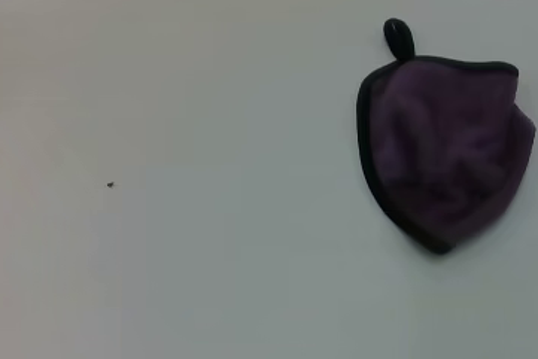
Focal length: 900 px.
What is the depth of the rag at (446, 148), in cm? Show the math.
Physical span ≈ 12.3 cm
Edges: (356, 112), (522, 179)
Span in the image = √((522 − 356)² + (179 − 112)²) = 179 px
Distance from the camera = focal length × physical span / span in the image = 900 × 12.3 / 179 = 61.8 cm
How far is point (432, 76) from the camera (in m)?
0.612
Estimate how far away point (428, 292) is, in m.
0.551
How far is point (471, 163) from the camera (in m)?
0.580
